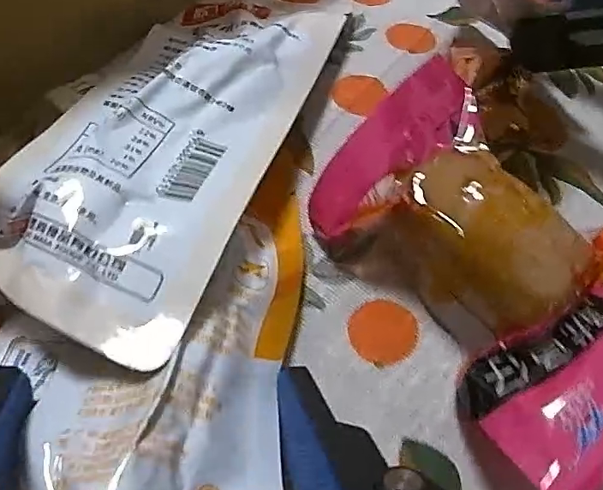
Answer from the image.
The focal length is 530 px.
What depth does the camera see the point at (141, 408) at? 9.3 centimeters
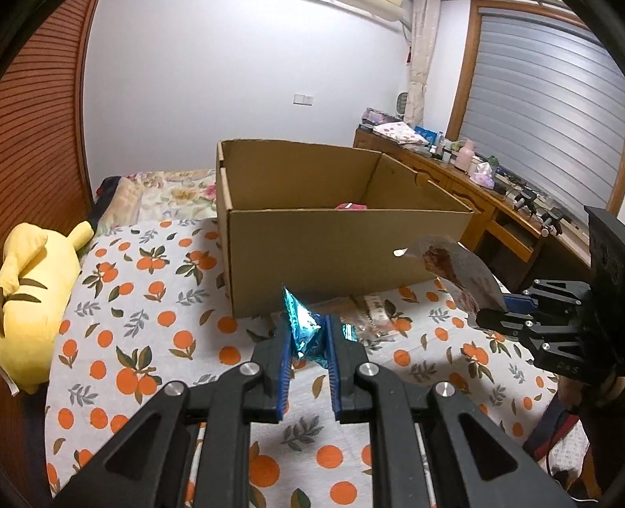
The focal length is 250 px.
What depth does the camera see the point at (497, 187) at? 125.9 centimeters
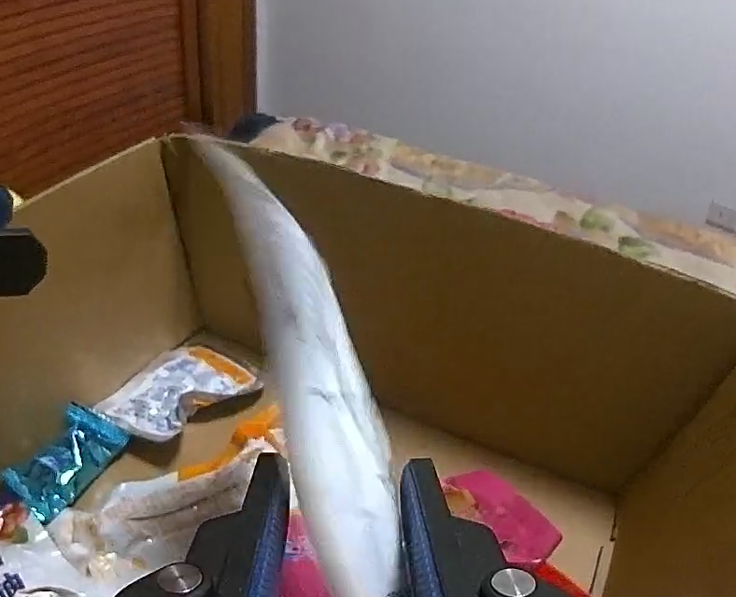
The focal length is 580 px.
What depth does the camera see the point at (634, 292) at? 20.8 centimeters
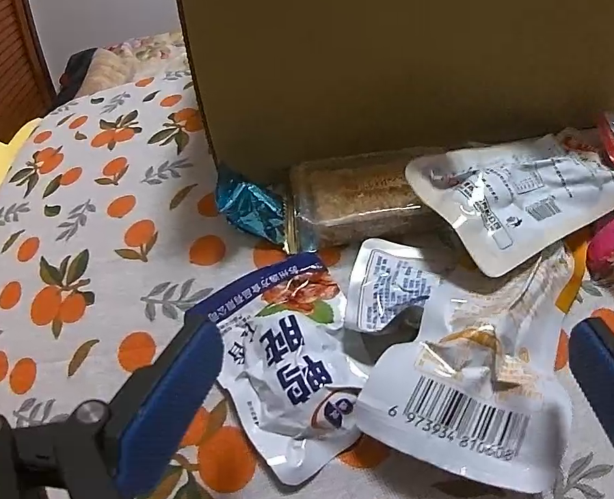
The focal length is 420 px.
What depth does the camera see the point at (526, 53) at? 19.7 centimeters
